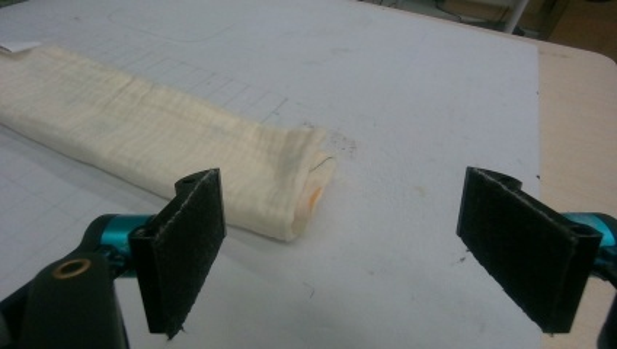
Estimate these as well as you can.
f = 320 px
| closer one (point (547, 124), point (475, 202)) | point (475, 202) |
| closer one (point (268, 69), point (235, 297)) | point (235, 297) |
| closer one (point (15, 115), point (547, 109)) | point (15, 115) |
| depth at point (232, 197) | 7 inches |
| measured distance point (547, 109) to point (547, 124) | 1 inch |
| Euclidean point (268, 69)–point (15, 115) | 8 inches |
